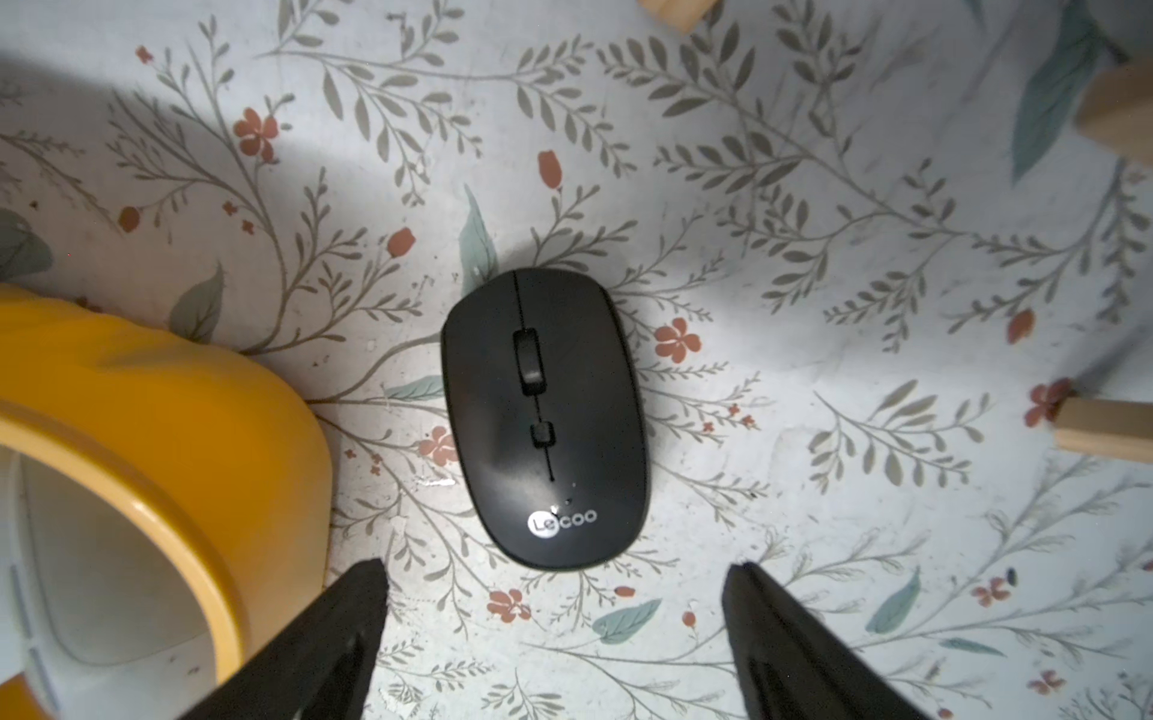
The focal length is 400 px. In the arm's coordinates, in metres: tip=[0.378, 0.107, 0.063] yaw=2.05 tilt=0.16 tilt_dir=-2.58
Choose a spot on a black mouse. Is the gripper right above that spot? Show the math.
Black mouse: pixel (543, 417)
Spot straight below the gripper: (564, 492)
Error right in the image: about -0.007 m
Error up in the image: about 0.022 m
Image right, in the arm's axes = (cos(yaw), sin(yaw)) = (cos(2.05), sin(2.05)) = (-0.461, 0.887)
Image up, in the arm's axes = (-sin(yaw), cos(yaw)) = (-0.887, -0.461)
Move = error right * image right + error up * image up = -0.007 * (-0.461, 0.887) + 0.022 * (-0.887, -0.461) = (-0.016, -0.016) m
Goal = tip + move = (0.378, 0.107) + (-0.016, -0.016) = (0.362, 0.091) m
Length of the move = sqrt((-0.016)^2 + (-0.016)^2) = 0.023 m
Lined up (within 0.02 m)? 0.023 >= 0.02, so no
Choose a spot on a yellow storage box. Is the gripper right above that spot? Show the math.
Yellow storage box: pixel (206, 431)
Spot straight below the gripper: (564, 492)
Error right in the image: about -0.092 m
Error up in the image: about 0.026 m
Image right, in the arm's axes = (cos(yaw), sin(yaw)) = (cos(2.05), sin(2.05)) = (-0.461, 0.887)
Image up, in the arm's axes = (-sin(yaw), cos(yaw)) = (-0.887, -0.461)
Move = error right * image right + error up * image up = -0.092 * (-0.461, 0.887) + 0.026 * (-0.887, -0.461) = (0.019, -0.094) m
Goal = tip + move = (0.378, 0.107) + (0.019, -0.094) = (0.397, 0.013) m
Length of the move = sqrt(0.019^2 + (-0.094)^2) = 0.096 m
Lined up (within 0.02 m)? 0.096 >= 0.02, so no
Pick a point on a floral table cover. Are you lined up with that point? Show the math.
Floral table cover: pixel (842, 299)
Spot straight below the gripper: (564, 492)
Error right in the image: about 0.091 m
Error up in the image: about 0.054 m
Image right, in the arm's axes = (cos(yaw), sin(yaw)) = (cos(2.05), sin(2.05)) = (-0.461, 0.887)
Image up, in the arm's axes = (-sin(yaw), cos(yaw)) = (-0.887, -0.461)
Move = error right * image right + error up * image up = 0.091 * (-0.461, 0.887) + 0.054 * (-0.887, -0.461) = (-0.090, 0.056) m
Goal = tip + move = (0.378, 0.107) + (-0.090, 0.056) = (0.288, 0.163) m
Length of the move = sqrt((-0.090)^2 + 0.056^2) = 0.106 m
Lined up (within 0.02 m)? 0.106 >= 0.02, so no
